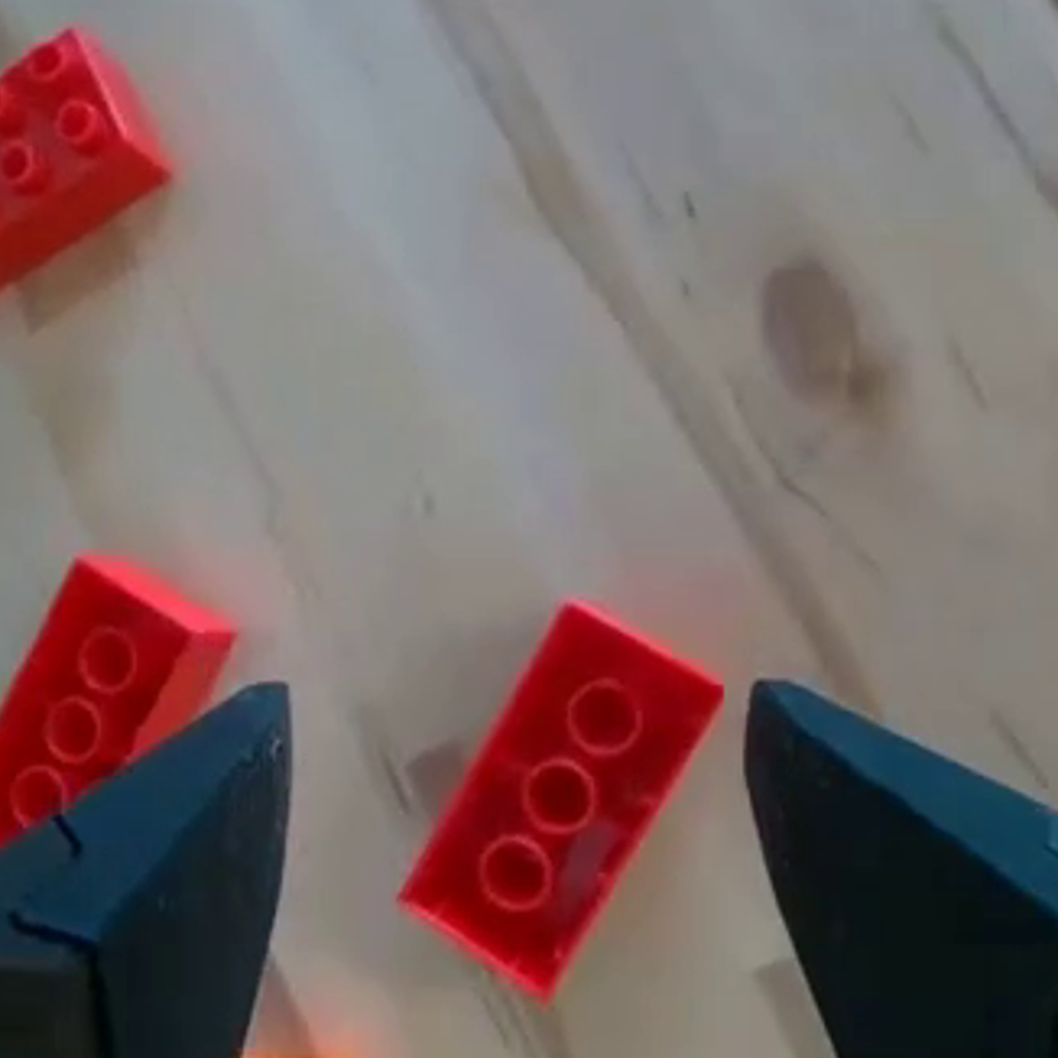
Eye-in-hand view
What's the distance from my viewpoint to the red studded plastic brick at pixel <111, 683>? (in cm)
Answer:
Its depth is about 21.2 centimetres.
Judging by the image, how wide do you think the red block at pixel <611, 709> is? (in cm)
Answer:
The red block at pixel <611, 709>: about 3.2 centimetres.
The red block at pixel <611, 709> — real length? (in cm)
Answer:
About 6.4 centimetres.
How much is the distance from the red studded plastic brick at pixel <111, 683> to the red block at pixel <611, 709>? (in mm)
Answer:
That's roughly 100 millimetres.
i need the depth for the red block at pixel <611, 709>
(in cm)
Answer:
The camera is 18.7 centimetres from the red block at pixel <611, 709>.
